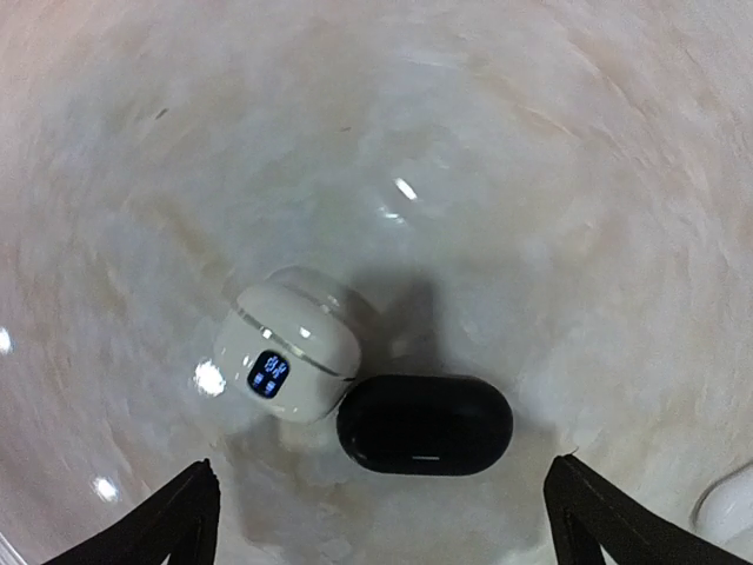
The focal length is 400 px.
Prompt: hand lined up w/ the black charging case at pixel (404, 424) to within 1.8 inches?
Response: yes

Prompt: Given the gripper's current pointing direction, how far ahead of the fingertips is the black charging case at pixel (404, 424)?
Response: 0.040 metres

